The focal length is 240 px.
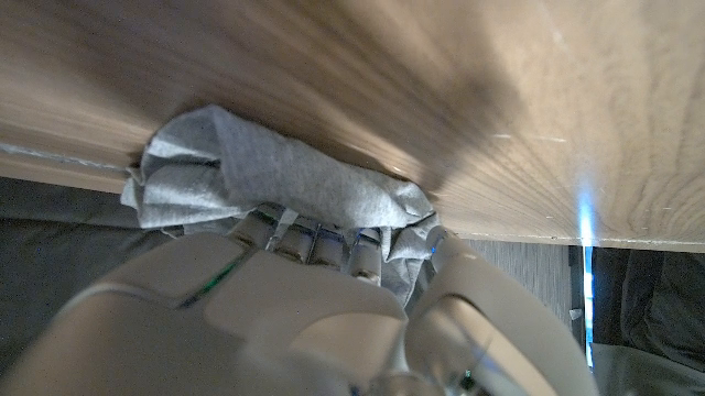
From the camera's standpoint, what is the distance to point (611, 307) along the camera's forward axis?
123.7cm

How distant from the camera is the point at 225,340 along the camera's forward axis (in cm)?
5.4

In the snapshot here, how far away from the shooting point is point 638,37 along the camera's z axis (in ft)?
0.162

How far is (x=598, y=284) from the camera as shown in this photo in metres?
1.326

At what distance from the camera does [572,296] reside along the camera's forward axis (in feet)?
4.985

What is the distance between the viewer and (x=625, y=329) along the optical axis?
112.7 centimetres
